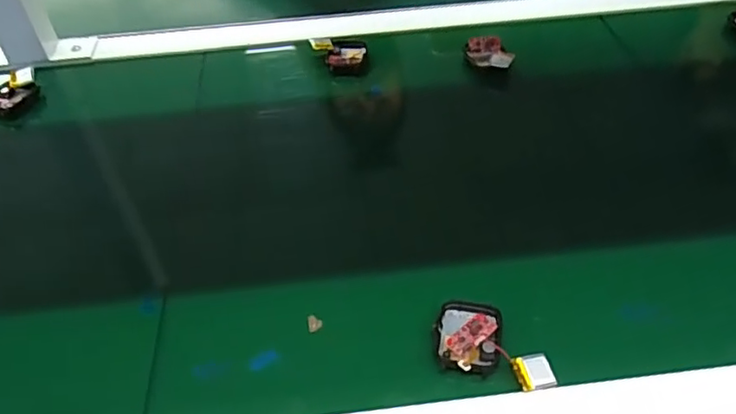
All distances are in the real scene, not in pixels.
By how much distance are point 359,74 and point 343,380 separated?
0.310 meters

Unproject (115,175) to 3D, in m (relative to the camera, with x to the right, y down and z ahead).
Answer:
(-0.324, -0.041, 0.759)

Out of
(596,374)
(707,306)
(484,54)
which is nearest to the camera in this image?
(707,306)

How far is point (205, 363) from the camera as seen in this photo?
34.5 cm

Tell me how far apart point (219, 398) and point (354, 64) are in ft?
1.099

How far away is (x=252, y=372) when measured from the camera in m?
0.342

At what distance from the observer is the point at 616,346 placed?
0.471 m

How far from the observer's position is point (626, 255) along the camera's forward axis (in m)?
0.475

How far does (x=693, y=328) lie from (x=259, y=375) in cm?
31.4

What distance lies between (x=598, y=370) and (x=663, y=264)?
0.099 meters

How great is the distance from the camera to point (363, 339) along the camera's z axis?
0.352 metres

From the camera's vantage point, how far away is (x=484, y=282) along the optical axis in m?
0.520

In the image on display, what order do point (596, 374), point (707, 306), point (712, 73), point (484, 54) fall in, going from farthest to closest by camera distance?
1. point (712, 73)
2. point (484, 54)
3. point (596, 374)
4. point (707, 306)

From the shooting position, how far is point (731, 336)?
0.412 metres

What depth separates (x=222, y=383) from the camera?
1.102ft

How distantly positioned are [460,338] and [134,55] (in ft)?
1.522

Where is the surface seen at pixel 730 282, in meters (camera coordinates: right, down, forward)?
(0.255, 0.053, 0.416)

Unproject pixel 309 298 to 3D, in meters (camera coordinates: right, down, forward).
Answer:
(-0.037, 0.058, 0.376)

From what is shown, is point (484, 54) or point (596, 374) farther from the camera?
point (484, 54)

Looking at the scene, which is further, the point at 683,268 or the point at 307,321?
the point at 683,268

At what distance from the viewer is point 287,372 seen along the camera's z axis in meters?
0.342

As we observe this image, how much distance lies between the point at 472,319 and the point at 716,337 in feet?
0.657

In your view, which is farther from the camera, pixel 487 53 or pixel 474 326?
pixel 487 53
